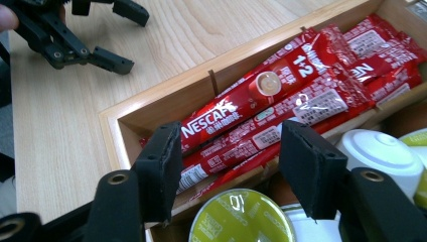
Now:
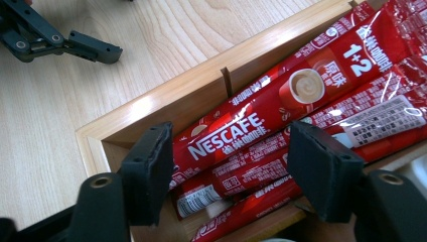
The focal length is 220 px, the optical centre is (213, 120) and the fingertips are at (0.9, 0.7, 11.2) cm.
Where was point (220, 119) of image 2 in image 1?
[206, 107]
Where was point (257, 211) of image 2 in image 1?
[233, 178]
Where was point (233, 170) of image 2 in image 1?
[216, 151]
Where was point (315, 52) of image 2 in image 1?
[276, 61]
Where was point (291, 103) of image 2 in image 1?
[257, 95]
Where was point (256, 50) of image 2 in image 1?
[234, 58]
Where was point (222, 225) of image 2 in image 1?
[206, 192]
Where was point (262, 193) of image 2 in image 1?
[238, 166]
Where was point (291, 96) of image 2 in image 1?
[257, 90]
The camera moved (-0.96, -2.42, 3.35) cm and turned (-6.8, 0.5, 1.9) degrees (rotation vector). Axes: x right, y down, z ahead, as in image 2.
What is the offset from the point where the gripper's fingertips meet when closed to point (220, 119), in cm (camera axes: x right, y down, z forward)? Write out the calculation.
In image 1: (206, 107)
Lens distortion: small
Corrected for the turn = (206, 107) rotated by (6.8, -0.5, -1.9) degrees = (203, 81)
Parallax in y = 81 - 119 = -38 px
Pixels from centre = 81 - 120 = -39 px
Depth = (focal length × move down - pixels from centre × move ahead) / parallax = (220 × (-2.42) - (-39) × 3.35) / (-38) = (-532.4 - (-130.65)) / (-38) = -401.75 / (-38) = 10.6 cm
Right of the camera = (x - centre x) × depth / focal length = (220 - 213) × 10.6 / 220 = 0.3 cm
Down from the camera = (y - centre y) × depth / focal length = (119 - 120) × 10.6 / 220 = 0.0 cm
From the fingertips = (right, down, depth) - fingertips = (0.3, 0.0, 10.6) - (0.9, 0.7, 11.2) = (-0.6, -0.7, -0.6) cm
If I closed now, would that point be between the fingertips? yes
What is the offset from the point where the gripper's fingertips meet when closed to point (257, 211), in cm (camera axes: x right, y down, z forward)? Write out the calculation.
In image 1: (233, 178)
Lens distortion: small
Corrected for the turn = (233, 178) rotated by (6.8, -0.5, -1.9) degrees = (232, 150)
Parallax in y = 150 - 211 = -61 px
Pixels from centre = 150 - 120 = 30 px
Depth = (focal length × move down - pixels from centre × move ahead) / parallax = (220 × (-2.42) - 30 × 3.35) / (-61) = (-532.4 - 100.5) / (-61) = -632.9 / (-61) = 10.4 cm
Right of the camera = (x - centre x) × depth / focal length = (257 - 213) × 10.4 / 220 = 2.1 cm
Down from the camera = (y - centre y) × depth / focal length = (211 - 120) × 10.4 / 220 = 4.3 cm
From the fingertips = (right, down, depth) - fingertips = (2.1, 4.3, 10.4) - (0.9, 0.7, 11.2) = (1.2, 3.6, -0.8) cm
If I closed now, would that point be between the fingertips? no
